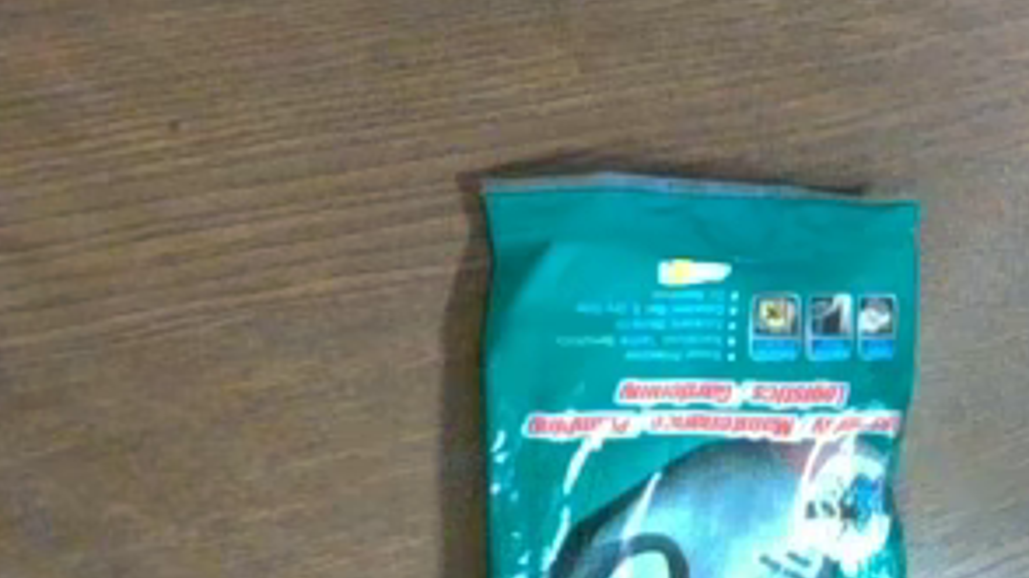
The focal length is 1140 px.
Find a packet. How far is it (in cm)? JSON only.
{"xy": [701, 303], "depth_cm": 33.9}
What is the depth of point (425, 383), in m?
0.338
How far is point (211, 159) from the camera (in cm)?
32.8
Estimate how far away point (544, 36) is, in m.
0.353
